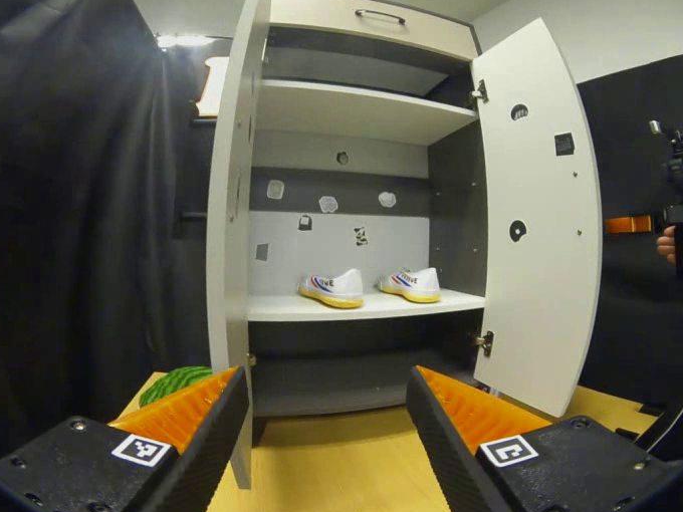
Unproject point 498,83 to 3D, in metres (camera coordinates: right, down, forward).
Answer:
(0.314, -0.372, 0.486)

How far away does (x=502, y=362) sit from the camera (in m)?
0.498

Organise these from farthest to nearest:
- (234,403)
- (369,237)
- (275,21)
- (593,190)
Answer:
1. (369,237)
2. (275,21)
3. (593,190)
4. (234,403)

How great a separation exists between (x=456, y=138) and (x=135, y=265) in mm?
1022

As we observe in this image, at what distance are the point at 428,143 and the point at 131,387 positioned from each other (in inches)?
46.84

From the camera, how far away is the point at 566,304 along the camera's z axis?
379 mm

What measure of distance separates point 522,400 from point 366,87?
0.873 metres

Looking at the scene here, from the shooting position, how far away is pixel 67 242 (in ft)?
1.741

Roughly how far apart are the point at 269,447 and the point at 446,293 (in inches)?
19.99

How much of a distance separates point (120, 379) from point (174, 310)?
0.346 metres

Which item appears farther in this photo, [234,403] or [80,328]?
[80,328]

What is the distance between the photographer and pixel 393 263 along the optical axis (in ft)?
2.657

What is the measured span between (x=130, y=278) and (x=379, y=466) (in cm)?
90.0

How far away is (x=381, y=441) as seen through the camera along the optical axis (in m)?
0.523

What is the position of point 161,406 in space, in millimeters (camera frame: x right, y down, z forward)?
(-68, 68, 97)

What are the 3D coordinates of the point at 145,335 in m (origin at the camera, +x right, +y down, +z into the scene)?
(-0.662, 0.325, 0.920)

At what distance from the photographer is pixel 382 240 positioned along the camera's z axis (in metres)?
0.793

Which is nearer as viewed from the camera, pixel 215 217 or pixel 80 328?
pixel 215 217

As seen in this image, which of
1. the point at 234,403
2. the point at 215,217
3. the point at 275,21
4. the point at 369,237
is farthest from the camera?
the point at 369,237

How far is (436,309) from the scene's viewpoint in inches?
21.43

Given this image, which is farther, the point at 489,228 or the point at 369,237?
the point at 369,237

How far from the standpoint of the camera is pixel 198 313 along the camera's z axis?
39.54 inches

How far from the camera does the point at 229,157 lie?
22.3cm
